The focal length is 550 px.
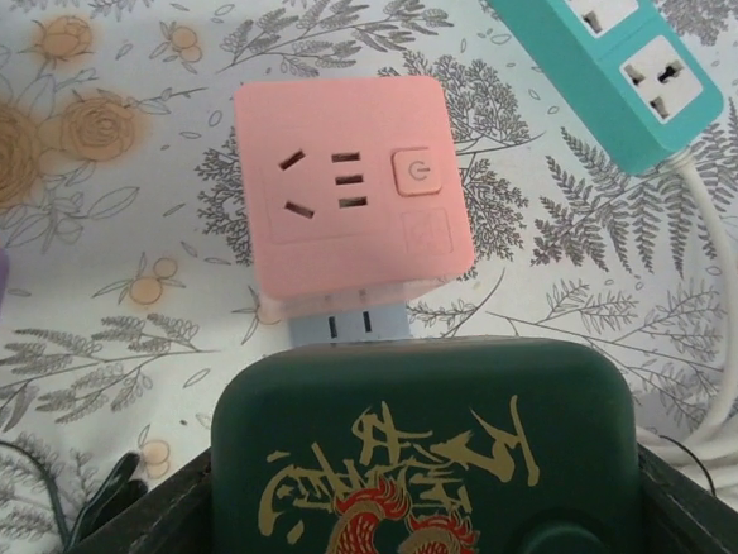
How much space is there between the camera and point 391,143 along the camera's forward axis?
0.152m

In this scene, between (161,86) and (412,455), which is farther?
(161,86)

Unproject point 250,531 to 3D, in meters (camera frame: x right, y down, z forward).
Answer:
(-0.014, 0.031, 0.068)

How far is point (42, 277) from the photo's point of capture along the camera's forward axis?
212 millimetres

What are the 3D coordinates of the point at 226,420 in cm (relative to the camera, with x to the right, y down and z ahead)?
(-1.8, 1.8, 7.1)

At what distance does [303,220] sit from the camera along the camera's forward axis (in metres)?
0.144

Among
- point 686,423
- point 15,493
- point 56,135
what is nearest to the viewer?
point 15,493

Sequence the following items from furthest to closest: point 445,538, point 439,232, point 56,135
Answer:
point 56,135 → point 439,232 → point 445,538

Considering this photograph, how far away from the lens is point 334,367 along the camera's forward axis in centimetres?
7.2

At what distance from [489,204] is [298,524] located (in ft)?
0.662

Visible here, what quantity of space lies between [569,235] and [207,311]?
165 millimetres

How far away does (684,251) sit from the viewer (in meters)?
0.263

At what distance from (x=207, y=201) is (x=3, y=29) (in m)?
0.103

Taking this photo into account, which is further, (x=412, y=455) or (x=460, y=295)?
(x=460, y=295)

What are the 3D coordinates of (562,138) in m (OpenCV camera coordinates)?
(0.095, -0.068, 0.261)

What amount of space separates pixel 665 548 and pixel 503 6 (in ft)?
0.843

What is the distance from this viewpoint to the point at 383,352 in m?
0.074

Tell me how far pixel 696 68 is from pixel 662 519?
0.251 metres

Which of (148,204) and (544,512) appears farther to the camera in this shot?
(148,204)

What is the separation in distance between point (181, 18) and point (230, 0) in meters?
0.023

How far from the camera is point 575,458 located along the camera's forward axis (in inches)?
2.71

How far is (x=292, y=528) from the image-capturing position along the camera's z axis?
68 millimetres

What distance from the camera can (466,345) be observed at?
0.074m
